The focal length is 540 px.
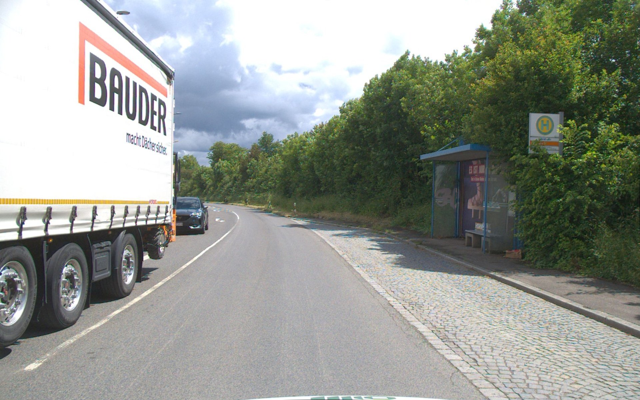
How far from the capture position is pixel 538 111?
12877mm

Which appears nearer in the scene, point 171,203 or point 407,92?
point 171,203

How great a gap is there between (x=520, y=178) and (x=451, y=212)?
586cm

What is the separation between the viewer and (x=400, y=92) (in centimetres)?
2763

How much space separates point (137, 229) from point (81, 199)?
9.12 ft

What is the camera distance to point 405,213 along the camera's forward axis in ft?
86.1

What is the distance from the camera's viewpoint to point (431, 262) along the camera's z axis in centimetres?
1324

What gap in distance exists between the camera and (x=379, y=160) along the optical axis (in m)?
29.0

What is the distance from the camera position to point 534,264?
474 inches

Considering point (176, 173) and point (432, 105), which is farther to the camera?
point (432, 105)

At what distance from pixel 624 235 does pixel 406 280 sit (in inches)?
183

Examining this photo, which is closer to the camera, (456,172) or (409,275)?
(409,275)

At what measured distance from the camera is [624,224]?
10208 mm

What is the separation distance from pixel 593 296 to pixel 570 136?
485cm

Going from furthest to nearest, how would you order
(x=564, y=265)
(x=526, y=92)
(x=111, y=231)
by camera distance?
1. (x=526, y=92)
2. (x=564, y=265)
3. (x=111, y=231)

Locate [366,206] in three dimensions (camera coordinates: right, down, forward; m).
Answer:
(2.63, 0.60, 33.90)

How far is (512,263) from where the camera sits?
40.8 ft

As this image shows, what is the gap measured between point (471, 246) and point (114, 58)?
12009 mm

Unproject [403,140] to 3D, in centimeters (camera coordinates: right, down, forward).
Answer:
(403, -278, 2771)

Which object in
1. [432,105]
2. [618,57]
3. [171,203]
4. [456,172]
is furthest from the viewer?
[432,105]

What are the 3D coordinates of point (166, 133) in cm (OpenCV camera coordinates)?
(-297, -113, 1010)

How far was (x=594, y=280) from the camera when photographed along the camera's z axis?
10.1 m

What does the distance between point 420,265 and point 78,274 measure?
7884 mm
